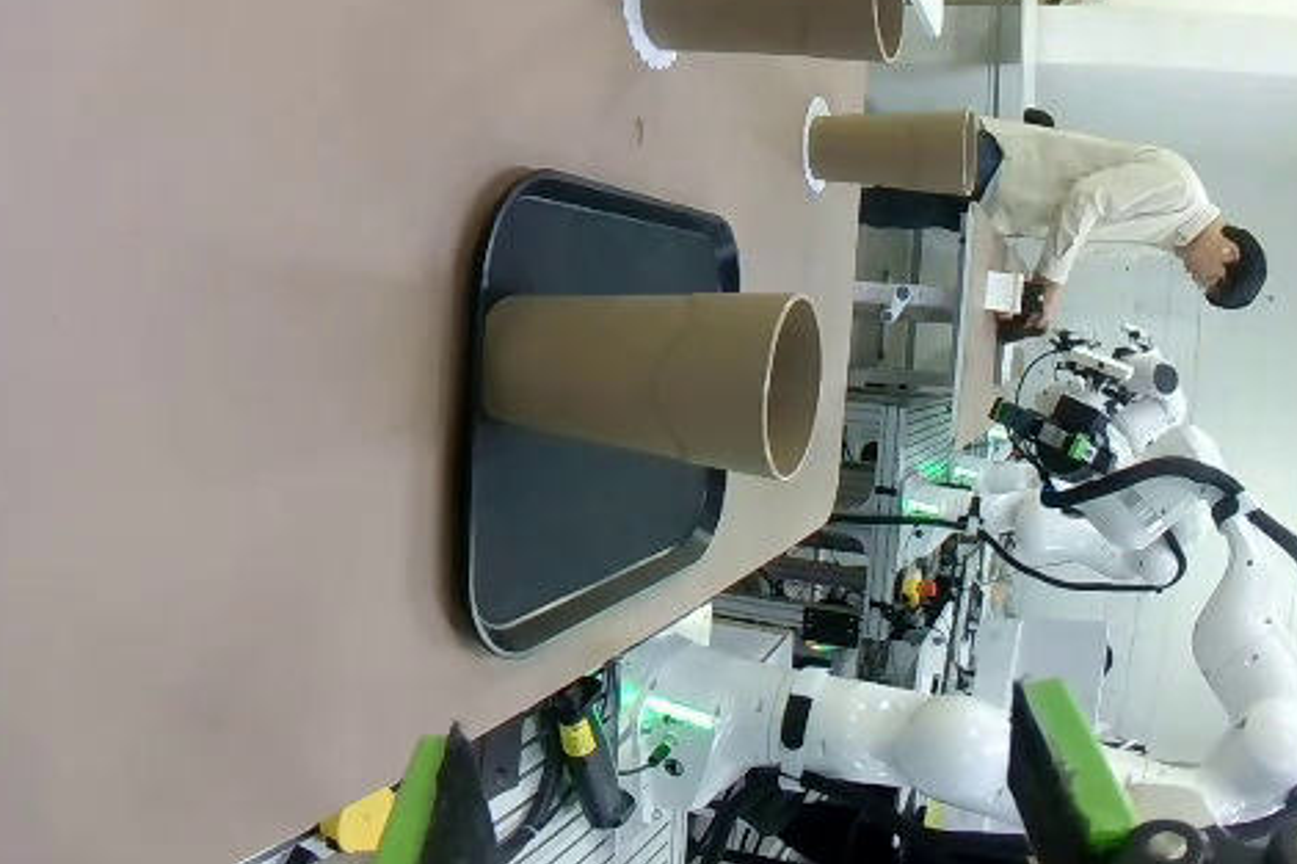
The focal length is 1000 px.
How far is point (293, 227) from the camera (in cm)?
36.3
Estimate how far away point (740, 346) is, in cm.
42.6
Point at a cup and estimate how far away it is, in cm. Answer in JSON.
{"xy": [707, 379], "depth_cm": 42.8}
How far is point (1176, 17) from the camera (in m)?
3.59
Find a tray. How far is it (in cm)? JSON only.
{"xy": [572, 528], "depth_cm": 59.1}
